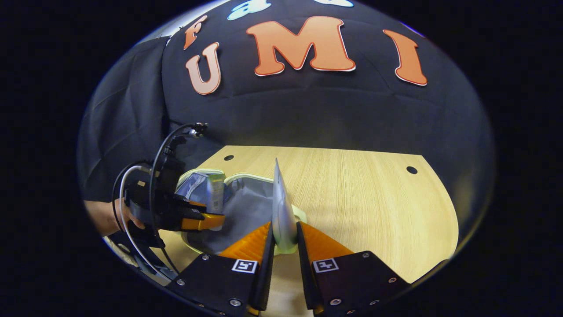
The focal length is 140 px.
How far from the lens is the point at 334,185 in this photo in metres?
0.436

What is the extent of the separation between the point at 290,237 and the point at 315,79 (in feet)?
1.730

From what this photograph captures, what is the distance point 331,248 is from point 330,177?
0.404 metres

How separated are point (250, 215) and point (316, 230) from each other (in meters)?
0.267

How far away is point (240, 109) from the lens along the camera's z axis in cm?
59.8

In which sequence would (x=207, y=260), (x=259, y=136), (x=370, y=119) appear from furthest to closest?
1. (x=259, y=136)
2. (x=370, y=119)
3. (x=207, y=260)

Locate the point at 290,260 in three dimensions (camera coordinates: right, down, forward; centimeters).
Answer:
(2.3, 21.4, 25.3)

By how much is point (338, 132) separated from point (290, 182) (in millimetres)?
313

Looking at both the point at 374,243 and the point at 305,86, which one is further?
the point at 305,86

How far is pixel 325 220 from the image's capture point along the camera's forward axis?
0.335m

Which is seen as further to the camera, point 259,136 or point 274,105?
point 259,136

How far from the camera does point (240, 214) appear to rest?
362 millimetres

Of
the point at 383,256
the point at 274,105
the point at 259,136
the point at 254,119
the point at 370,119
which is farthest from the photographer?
the point at 259,136

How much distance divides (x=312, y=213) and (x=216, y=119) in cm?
69.2

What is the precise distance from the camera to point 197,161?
2.619ft

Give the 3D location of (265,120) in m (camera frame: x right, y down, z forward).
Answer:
(-0.062, -0.260, 0.613)

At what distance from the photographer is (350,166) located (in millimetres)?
500

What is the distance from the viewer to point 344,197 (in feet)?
1.270

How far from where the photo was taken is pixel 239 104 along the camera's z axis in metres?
0.576

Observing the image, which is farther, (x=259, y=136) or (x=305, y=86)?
(x=259, y=136)

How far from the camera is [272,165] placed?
1.906 feet

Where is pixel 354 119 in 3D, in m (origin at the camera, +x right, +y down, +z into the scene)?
(0.290, -0.231, 0.473)

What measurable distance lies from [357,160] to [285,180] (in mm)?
306
